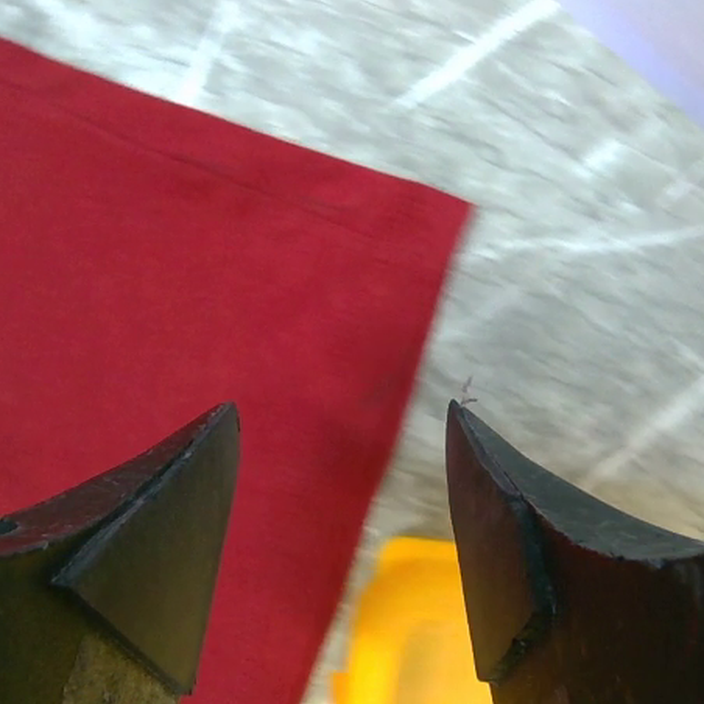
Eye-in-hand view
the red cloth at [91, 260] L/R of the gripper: left
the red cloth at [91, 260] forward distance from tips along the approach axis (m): 0.07
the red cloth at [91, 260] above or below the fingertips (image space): above
